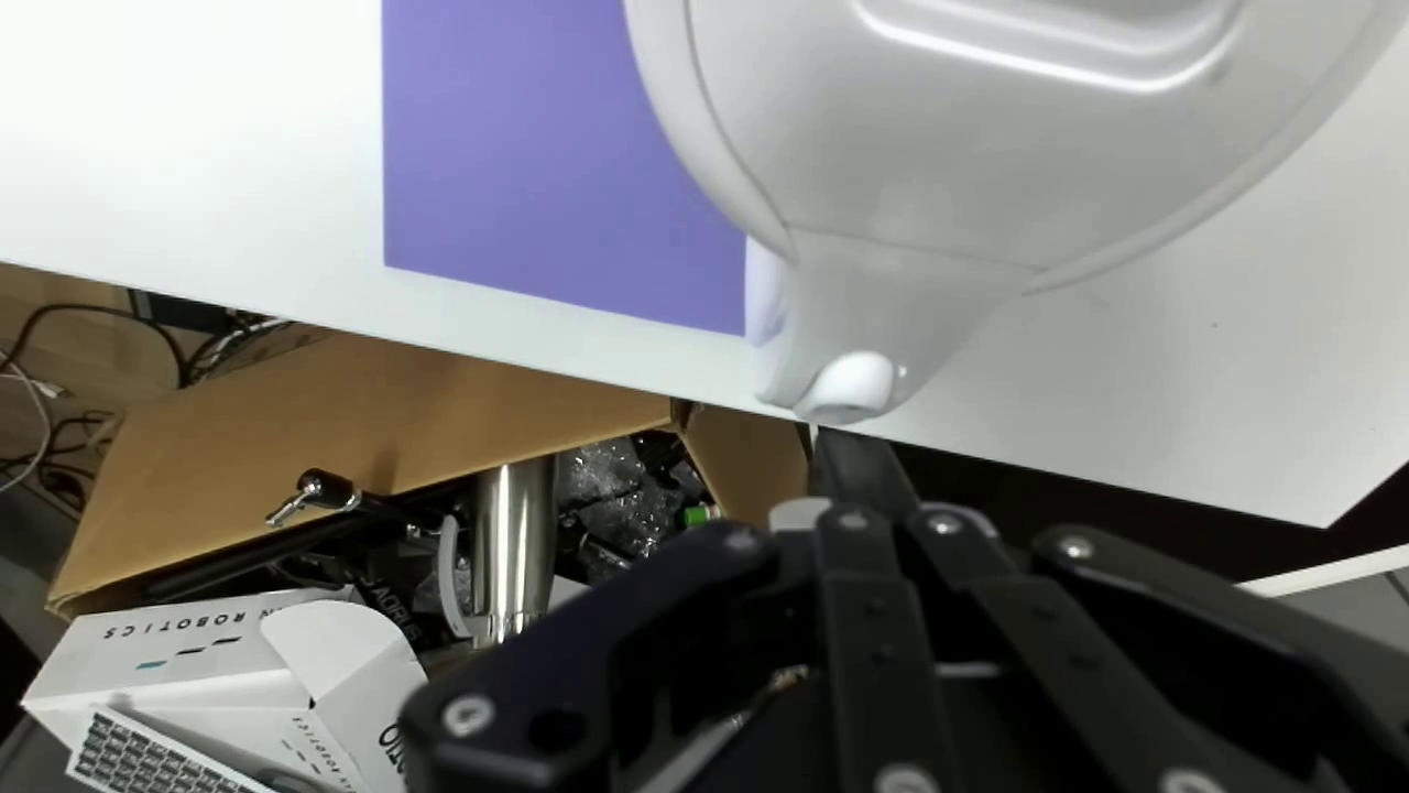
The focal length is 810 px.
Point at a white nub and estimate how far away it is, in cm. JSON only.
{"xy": [851, 384], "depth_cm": 17.7}
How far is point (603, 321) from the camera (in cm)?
37.8
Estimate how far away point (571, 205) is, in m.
0.34
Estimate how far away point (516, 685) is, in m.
0.09
